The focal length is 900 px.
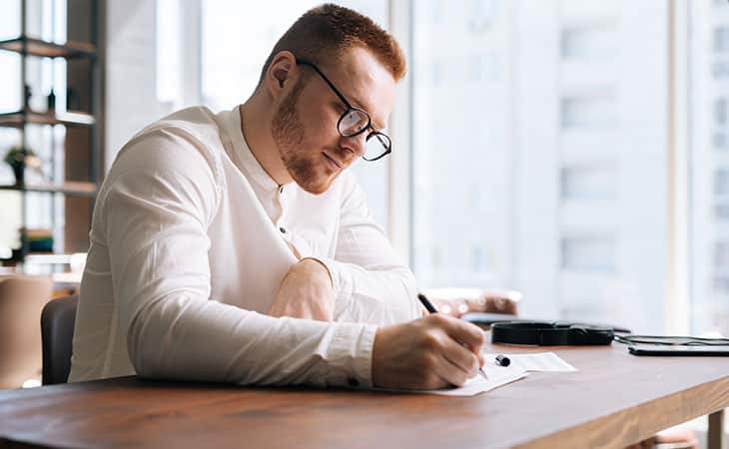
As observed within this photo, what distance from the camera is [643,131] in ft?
15.2

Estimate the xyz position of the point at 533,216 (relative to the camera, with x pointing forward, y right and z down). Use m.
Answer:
(5.06, 0.95, -0.05)

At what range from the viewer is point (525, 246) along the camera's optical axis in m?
5.09

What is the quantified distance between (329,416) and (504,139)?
4.37 metres

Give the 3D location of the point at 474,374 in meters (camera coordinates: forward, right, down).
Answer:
(1.18, 0.14, 0.20)

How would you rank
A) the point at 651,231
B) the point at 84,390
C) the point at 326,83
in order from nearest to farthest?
the point at 84,390
the point at 326,83
the point at 651,231

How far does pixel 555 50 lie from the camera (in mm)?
4988

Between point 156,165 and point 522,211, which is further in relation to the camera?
point 522,211

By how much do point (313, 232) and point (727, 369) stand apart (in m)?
0.84

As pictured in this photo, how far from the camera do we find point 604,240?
4789 millimetres

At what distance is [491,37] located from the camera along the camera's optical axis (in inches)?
207

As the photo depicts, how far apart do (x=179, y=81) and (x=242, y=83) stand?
1.41 ft

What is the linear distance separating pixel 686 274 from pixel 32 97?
396cm

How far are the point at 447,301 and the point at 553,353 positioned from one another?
5.34 ft

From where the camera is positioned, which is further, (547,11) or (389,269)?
(547,11)

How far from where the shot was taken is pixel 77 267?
5.28m

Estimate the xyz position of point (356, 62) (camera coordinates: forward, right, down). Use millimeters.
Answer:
(1622, -15, -291)

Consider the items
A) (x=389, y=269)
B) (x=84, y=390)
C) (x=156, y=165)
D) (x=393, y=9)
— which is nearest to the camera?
(x=84, y=390)

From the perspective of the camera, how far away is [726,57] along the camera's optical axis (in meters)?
4.36

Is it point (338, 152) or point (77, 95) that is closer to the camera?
point (338, 152)

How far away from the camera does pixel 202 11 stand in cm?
605

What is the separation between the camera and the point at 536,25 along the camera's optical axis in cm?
507

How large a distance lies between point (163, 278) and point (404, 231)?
4431mm
